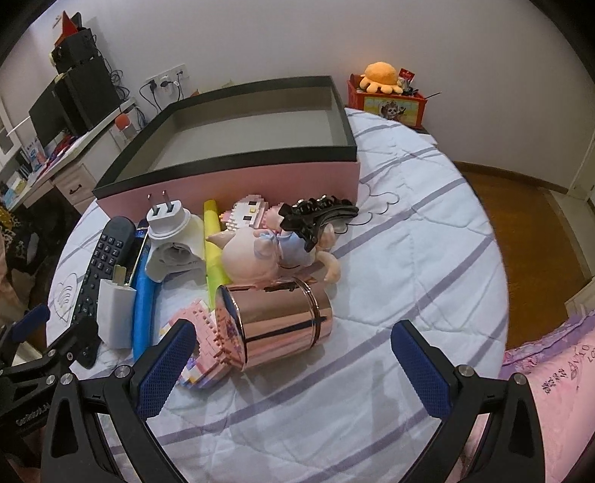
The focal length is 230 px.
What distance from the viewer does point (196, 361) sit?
0.11 metres

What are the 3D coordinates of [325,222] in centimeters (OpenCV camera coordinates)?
(1.8, -1.2, 14.7)

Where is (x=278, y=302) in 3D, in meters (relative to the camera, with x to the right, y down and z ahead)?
(-0.009, 0.029, 0.110)

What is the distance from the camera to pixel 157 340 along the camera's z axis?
0.14m

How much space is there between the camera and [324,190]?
0.19m

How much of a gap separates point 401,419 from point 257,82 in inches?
16.76

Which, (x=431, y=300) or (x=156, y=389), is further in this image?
(x=431, y=300)

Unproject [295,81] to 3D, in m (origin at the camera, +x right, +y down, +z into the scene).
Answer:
(-0.001, -0.247, 0.298)

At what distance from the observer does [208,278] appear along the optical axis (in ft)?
0.51

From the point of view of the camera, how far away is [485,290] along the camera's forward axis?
135 millimetres

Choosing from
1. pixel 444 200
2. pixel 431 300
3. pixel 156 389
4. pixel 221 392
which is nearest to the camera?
pixel 156 389

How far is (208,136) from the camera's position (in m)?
0.31

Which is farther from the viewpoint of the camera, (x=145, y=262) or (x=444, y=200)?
(x=444, y=200)

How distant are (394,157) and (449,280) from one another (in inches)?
5.97

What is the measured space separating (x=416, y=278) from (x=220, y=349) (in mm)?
138

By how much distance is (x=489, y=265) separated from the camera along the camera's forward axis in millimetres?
147

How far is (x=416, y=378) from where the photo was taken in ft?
0.25

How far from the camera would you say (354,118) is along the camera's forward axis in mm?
297

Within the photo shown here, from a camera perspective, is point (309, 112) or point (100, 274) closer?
point (100, 274)

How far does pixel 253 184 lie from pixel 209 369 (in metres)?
0.14

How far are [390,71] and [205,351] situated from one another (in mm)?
1074

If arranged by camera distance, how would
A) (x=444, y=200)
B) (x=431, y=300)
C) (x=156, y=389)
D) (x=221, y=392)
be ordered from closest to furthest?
(x=156, y=389) < (x=221, y=392) < (x=431, y=300) < (x=444, y=200)

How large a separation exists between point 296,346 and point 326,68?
1.17m
